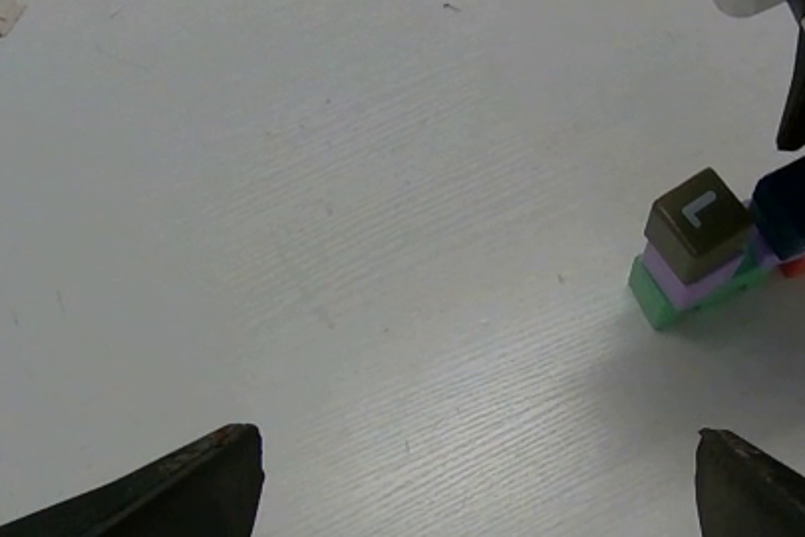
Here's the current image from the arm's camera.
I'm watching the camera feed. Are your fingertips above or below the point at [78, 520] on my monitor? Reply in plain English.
The fingertips appear above the point at [78, 520] in the picture.
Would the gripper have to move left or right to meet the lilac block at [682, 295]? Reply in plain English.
Right, judging by the image.
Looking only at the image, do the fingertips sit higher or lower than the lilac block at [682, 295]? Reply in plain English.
The fingertips are lower in the image.
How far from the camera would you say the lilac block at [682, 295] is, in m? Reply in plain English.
Around 0.334 m.
